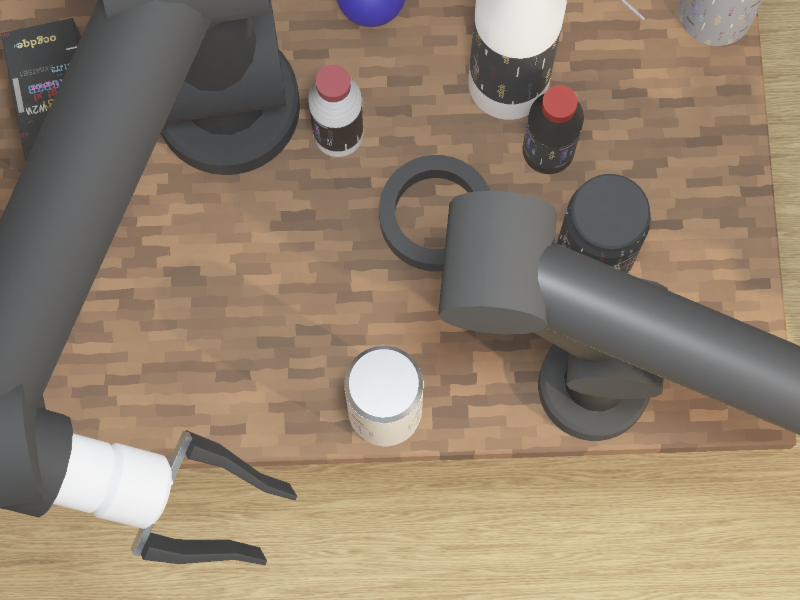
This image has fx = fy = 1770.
Operator: How much distance lies between the bottle at (x=336, y=112) and the can at (x=384, y=395), point to point? Give it in centimeters. Round it. Number only.
Robot: 26
Operator: The bottle at (x=336, y=112) or the point at (x=763, y=12), farther from camera?
Robot: point at (x=763, y=12)
Operator: Camera distance of the point at (x=346, y=466)? Give it in centimeters. Round it. Number only.
Robot: 221
Operator: What's the camera's distance to the jar at (x=607, y=221)? Give it in centimeters. Round it. Number only.
Robot: 149
Operator: Is the gap between the camera and the can at (x=384, y=395) smaller than 70 cm? (yes/no)
Robot: no
Operator: What's the 3D distance the point at (x=257, y=258) to the jar at (x=607, y=221)? Give it in centimeters. Round it. Number only.
Robot: 34
